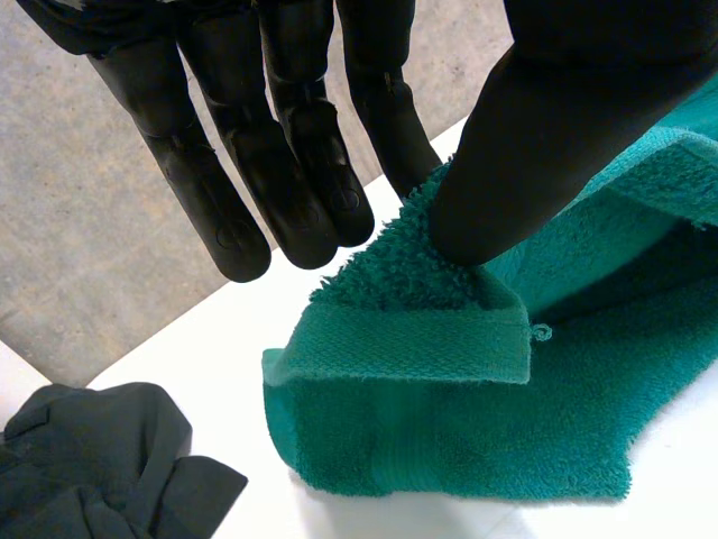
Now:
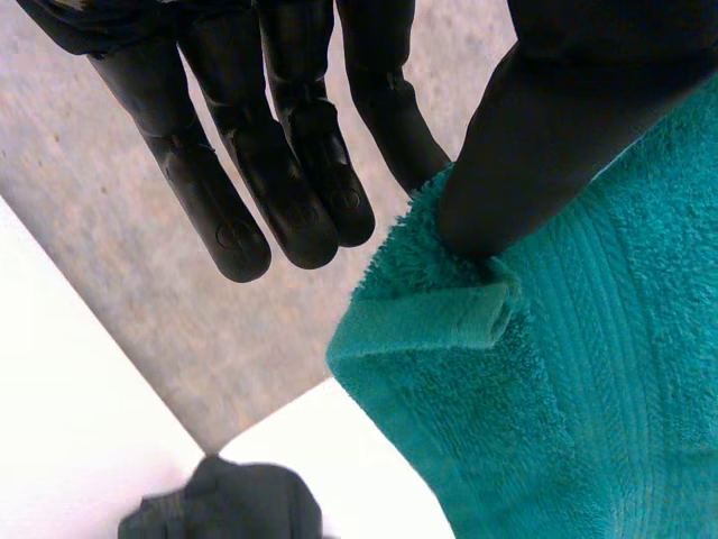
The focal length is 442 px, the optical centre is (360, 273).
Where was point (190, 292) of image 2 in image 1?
[8, 179]
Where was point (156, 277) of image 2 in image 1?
out of view
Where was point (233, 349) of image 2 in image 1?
[86, 256]
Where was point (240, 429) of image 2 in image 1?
[110, 358]
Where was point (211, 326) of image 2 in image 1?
[48, 225]
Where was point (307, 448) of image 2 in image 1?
[186, 363]
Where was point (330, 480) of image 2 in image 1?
[208, 390]
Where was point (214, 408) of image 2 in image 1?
[70, 333]
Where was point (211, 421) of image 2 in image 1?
[67, 351]
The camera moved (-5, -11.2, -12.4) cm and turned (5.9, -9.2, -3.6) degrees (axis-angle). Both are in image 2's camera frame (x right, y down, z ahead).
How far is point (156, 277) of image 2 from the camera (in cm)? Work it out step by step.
In image 1: out of view, so can't triangulate
Depth ≈ 71.2 cm
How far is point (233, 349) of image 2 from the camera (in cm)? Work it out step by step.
In image 1: (86, 256)
Lens distortion: small
Without the rotation = (86, 256) rotated by (-5.9, 9.2, 3.6) degrees = (176, 287)
Parallax in y = 287 - 349 = -62 px
Pixels from centre = 287 - 273 = 14 px
Depth = (focal length · move down - pixels from centre · move ahead) / parallax = (442 · (-11.2) - 14 · (-12.4)) / (-62) = (-4950.4 - (-173.6)) / (-62) = -4776.8 / (-62) = 77.0 cm
